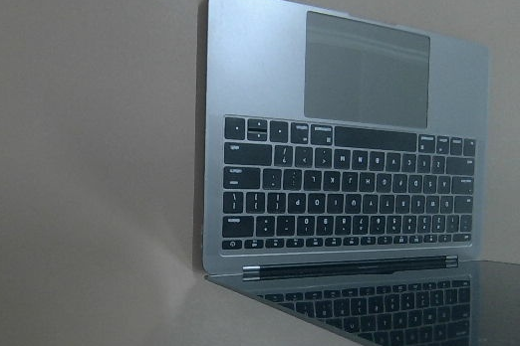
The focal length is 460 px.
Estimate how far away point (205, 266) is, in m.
0.345
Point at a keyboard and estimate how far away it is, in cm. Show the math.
Position in the image: (308, 184)
Opposite edges: (347, 248), (350, 127)
Apparent size = √((350 − 347)² + (248 − 127)²) = 121 px
Physical size ≈ 10.3 cm
Distance from the camera = focal length × physical size ÷ apparent size = 460 × 10.3 ÷ 121 = 39.2 cm
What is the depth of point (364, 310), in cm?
24.1
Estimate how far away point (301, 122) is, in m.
0.371
